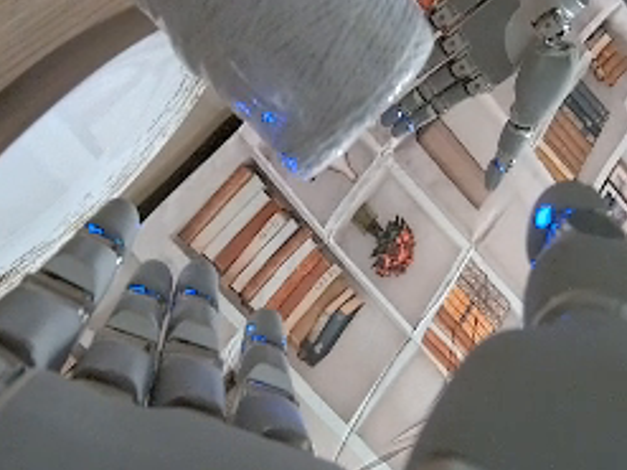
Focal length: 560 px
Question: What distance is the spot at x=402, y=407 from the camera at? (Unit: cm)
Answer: Depth: 82.3 cm.

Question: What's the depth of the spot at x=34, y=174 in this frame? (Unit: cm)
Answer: It's roughly 30.7 cm from the lens.

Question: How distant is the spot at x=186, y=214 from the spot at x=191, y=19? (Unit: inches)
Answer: About 25.2 in.

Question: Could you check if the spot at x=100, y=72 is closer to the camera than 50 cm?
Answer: Yes

